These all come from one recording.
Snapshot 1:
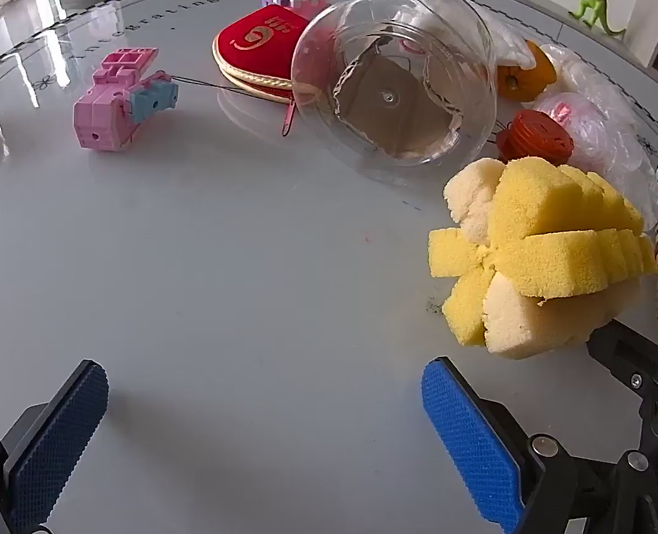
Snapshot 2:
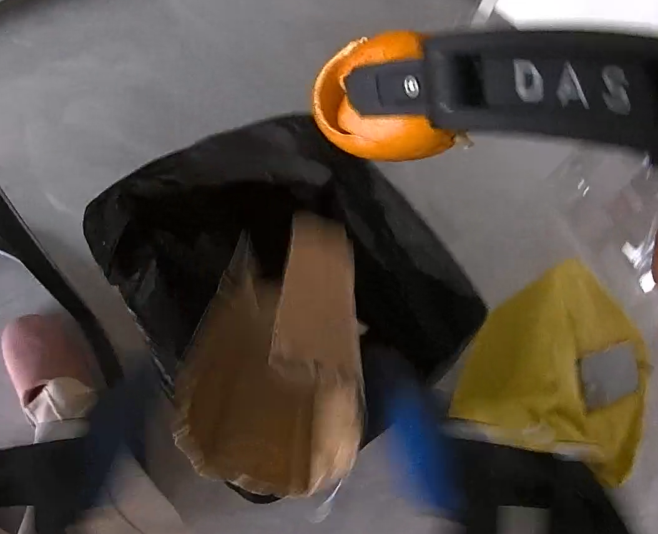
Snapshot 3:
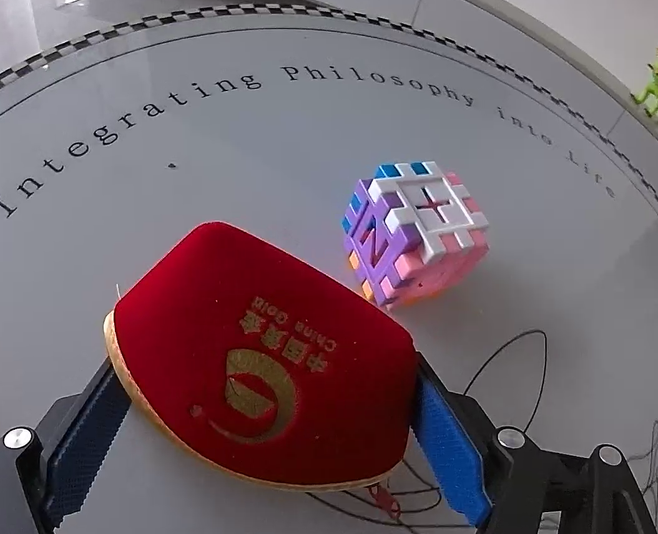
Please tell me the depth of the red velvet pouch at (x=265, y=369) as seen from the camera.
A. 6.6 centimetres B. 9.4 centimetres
B
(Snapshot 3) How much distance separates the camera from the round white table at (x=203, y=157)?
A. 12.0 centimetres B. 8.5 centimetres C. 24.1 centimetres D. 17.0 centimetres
D
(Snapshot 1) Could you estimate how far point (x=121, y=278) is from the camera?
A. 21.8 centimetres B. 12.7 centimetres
B
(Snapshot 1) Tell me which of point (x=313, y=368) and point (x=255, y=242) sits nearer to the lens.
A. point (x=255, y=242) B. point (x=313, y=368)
B
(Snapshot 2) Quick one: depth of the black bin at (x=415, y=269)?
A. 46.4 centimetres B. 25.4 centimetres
A
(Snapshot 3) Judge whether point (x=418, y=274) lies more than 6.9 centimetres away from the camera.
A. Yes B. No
A
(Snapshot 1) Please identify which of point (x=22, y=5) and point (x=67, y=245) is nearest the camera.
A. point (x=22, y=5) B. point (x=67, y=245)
B
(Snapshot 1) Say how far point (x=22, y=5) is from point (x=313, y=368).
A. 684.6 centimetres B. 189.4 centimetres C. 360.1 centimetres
C
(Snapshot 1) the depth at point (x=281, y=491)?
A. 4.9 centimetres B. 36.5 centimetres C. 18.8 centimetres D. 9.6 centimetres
D
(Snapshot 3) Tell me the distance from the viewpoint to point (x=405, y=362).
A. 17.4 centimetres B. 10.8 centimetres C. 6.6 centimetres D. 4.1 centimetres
B
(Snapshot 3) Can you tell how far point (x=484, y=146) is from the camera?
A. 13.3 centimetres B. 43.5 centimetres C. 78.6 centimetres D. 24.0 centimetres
D
